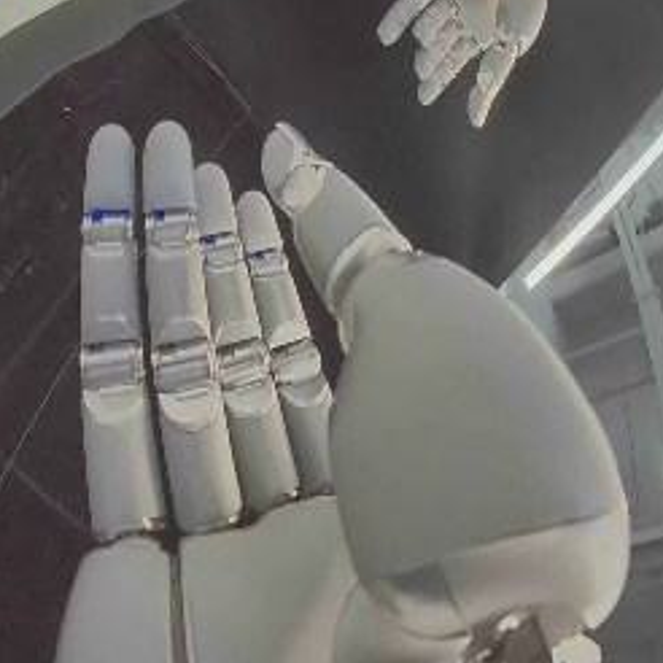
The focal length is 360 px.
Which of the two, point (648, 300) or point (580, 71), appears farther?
point (648, 300)

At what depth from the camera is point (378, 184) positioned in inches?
44.77

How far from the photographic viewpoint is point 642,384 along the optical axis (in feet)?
7.405

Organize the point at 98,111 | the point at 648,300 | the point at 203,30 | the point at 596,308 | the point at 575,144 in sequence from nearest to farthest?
the point at 98,111 → the point at 203,30 → the point at 575,144 → the point at 648,300 → the point at 596,308

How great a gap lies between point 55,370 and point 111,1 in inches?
24.38

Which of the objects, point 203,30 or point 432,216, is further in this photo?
point 432,216

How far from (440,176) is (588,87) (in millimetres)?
603

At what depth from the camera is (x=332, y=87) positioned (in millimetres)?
962

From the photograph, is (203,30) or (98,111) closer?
(98,111)

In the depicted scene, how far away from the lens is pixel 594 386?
8.502ft

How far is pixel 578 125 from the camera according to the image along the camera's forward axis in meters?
0.999

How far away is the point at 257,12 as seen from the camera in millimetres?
814

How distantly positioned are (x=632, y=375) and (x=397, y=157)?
8.729 ft

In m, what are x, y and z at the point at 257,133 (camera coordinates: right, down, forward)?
(-0.225, -0.459, 0.993)

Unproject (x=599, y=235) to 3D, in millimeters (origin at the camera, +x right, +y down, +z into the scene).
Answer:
(2254, -599, 2492)

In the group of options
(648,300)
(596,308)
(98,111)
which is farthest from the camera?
(596,308)

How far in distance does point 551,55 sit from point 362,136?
2.171 ft

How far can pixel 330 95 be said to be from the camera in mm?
976

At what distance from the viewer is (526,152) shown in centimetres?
106.8

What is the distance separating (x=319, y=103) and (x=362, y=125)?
0.144 m

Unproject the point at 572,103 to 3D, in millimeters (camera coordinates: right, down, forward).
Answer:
(818, -609, 960)

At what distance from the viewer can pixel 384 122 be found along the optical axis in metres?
1.027

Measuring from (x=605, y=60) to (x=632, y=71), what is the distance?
0.475ft
